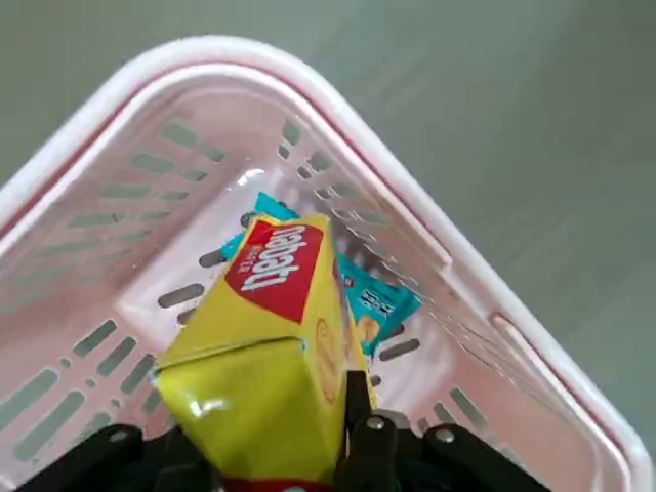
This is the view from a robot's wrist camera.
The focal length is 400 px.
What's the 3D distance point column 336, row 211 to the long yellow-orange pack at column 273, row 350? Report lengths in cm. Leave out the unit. 17.4
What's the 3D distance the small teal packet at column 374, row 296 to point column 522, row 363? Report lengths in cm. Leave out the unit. 10.7
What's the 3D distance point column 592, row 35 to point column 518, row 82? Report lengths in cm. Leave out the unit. 6.5
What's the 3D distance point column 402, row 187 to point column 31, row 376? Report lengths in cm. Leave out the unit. 19.1
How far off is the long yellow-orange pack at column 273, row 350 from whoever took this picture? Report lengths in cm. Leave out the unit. 8.5
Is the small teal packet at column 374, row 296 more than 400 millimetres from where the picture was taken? No
